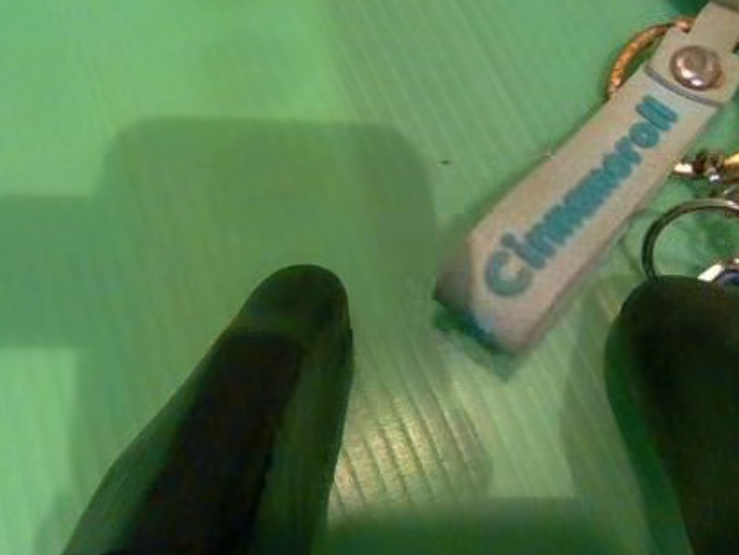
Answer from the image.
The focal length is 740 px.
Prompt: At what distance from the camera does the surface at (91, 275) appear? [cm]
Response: The surface at (91, 275) appears at a camera distance of 11.3 centimeters.

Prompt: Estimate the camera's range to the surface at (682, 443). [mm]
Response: The surface at (682, 443) has a depth from the camera of 87 millimeters.

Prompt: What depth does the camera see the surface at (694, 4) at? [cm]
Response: Measured from the camera, the surface at (694, 4) is 12.2 centimeters away.

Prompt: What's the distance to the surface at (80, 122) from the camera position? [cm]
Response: Along the camera's viewing axis, the surface at (80, 122) is 12.3 centimeters out.

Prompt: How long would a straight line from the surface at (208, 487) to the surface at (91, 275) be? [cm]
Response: The real-world distance between the surface at (208, 487) and the surface at (91, 275) is approximately 5.8 centimeters.

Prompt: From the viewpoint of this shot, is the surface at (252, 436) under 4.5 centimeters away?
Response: no

